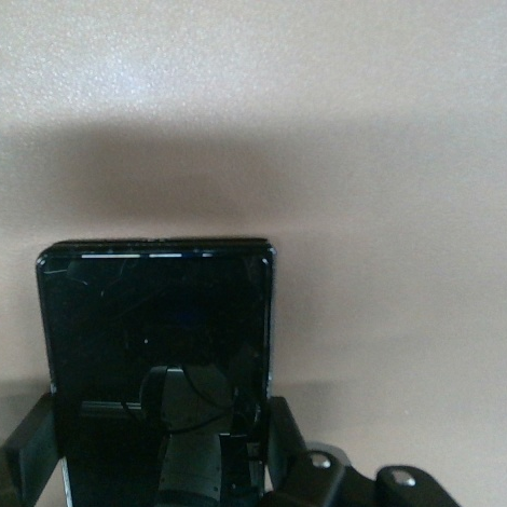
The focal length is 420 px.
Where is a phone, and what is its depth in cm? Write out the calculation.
Pixel: (156, 324)
Edge pixels: (51, 378), (270, 378)
Size in the image = 270 − 51 = 219 px
True size ≈ 7.0 cm
Distance = focal length × true size ÷ size in the image = 420 × 7.0 ÷ 219 = 13.4 cm
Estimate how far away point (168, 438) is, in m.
0.137
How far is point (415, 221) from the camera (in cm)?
13.4
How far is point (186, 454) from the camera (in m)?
0.138
